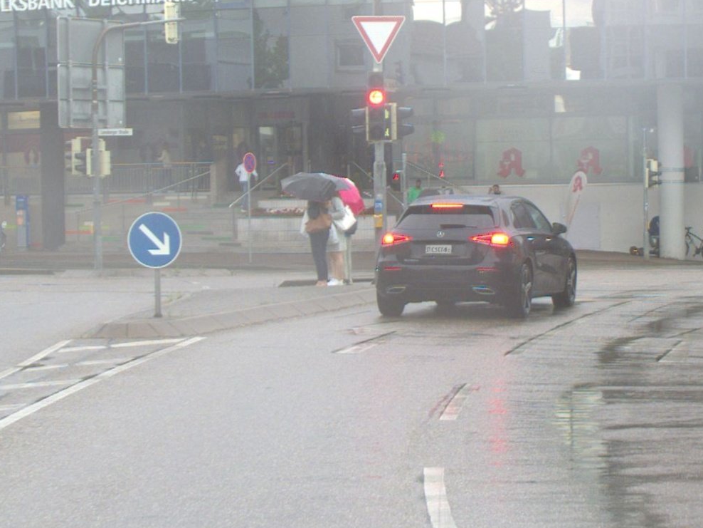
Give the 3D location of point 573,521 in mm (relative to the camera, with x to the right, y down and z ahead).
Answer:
(1066, 1225, 11775)

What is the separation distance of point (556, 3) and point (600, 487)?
6133 cm

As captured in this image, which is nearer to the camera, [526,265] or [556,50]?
[526,265]

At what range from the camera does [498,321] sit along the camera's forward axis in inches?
1085

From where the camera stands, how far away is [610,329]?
26.5m

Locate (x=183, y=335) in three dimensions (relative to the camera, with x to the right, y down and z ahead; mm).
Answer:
(-1749, 740, 25309)

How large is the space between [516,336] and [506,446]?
9.98 metres

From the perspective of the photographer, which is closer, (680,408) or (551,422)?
(551,422)

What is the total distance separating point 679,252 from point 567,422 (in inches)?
2475

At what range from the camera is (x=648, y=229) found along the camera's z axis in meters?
78.8

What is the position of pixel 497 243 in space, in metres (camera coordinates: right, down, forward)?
(1.68, -0.24, 28.12)

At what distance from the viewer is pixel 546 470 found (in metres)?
13.8

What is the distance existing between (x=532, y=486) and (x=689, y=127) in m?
64.5

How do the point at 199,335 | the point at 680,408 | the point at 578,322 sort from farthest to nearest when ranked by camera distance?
1. the point at 578,322
2. the point at 199,335
3. the point at 680,408

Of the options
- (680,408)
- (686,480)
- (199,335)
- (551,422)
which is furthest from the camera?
(199,335)

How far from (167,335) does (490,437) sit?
939cm

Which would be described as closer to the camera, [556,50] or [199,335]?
[199,335]

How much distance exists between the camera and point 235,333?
25.7 m

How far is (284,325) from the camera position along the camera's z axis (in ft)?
88.0

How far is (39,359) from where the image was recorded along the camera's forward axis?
2211 centimetres

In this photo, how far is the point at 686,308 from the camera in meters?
30.3

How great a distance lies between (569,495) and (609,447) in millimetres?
2253

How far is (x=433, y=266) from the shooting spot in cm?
2838
